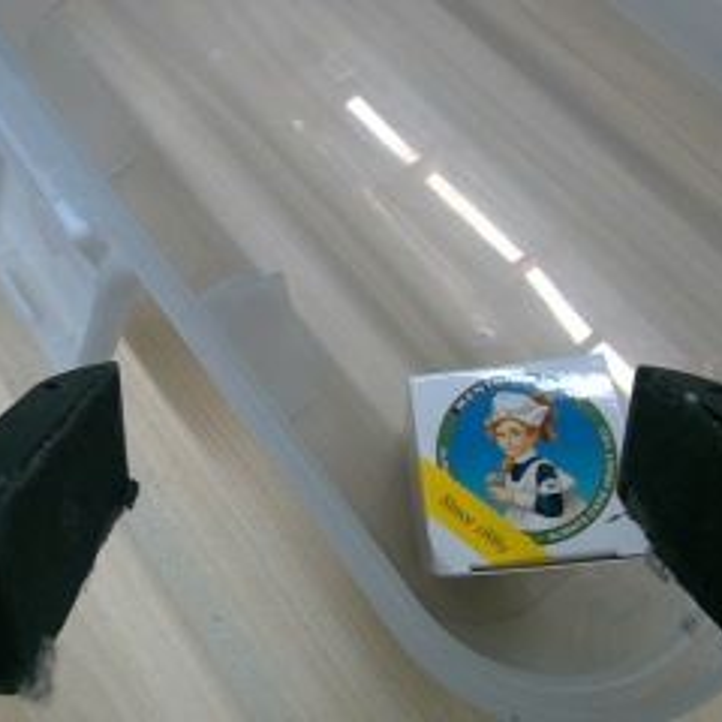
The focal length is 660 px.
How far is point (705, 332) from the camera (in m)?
0.215
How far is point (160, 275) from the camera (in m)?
0.129
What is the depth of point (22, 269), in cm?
18.6
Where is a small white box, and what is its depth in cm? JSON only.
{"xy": [515, 425], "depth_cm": 14.4}
